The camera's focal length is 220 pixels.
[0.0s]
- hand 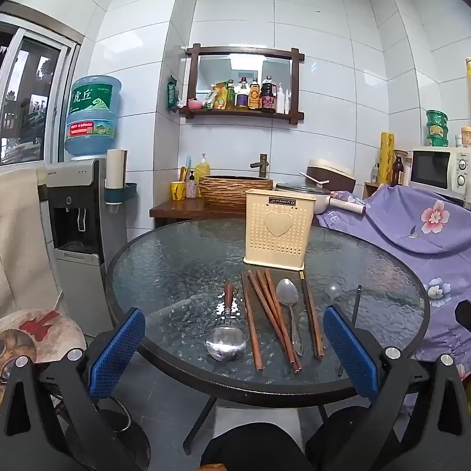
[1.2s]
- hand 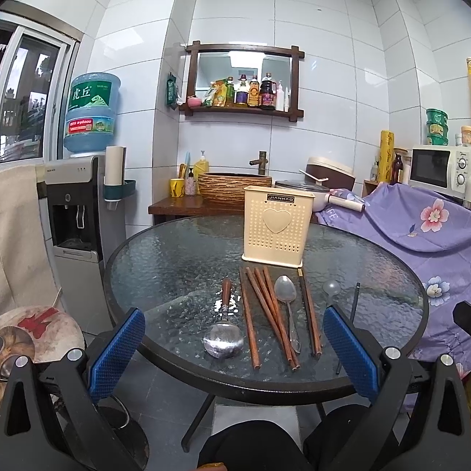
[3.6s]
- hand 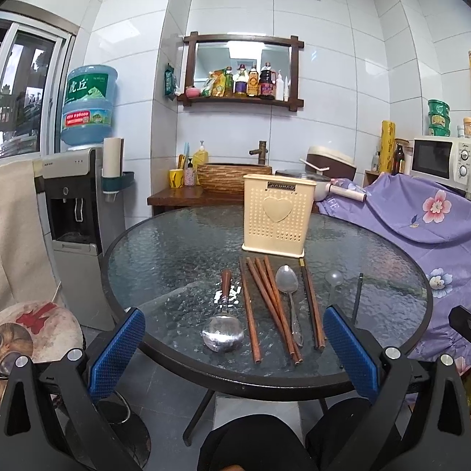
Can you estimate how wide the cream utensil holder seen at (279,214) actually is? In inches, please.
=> 5.1 inches
